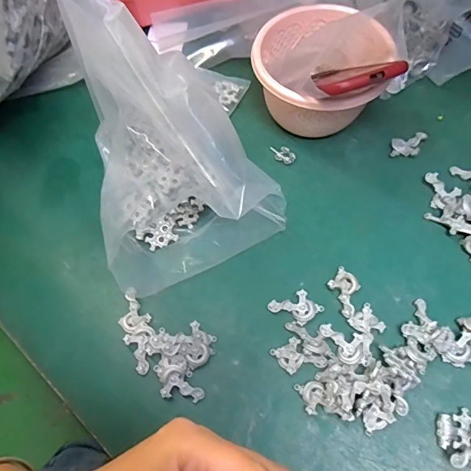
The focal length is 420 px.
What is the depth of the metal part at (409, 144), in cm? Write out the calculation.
Edges: (390, 147), (427, 138)
True span ~ 4.4 cm
Span in pixels = sqrt((427 - 390)**2 + (147 - 138)**2) = 38 px
Depth = focal length * true span / span in pixels = 420 * 4.4 / 38 = 48.6 cm
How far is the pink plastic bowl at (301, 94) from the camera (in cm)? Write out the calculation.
Edges: (250, 57), (396, 57)
True span ~ 16.8 cm
Span in pixels = 396 - 250 = 146 px
Depth = focal length * true span / span in pixels = 420 * 16.8 / 146 = 48.3 cm
